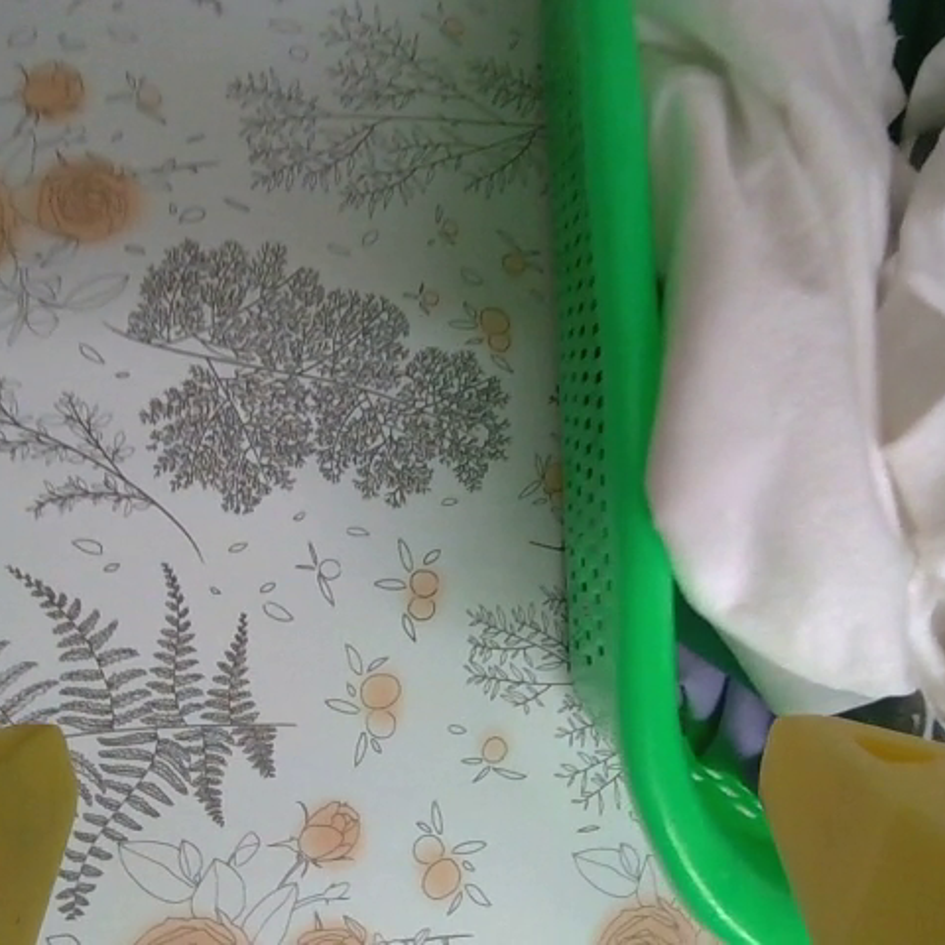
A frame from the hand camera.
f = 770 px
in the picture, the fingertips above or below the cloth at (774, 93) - Below.
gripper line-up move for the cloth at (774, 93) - Right: 8.3 cm and up: 7.4 cm.
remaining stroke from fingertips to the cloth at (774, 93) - 12.6 cm.
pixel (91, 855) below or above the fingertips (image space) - Below.
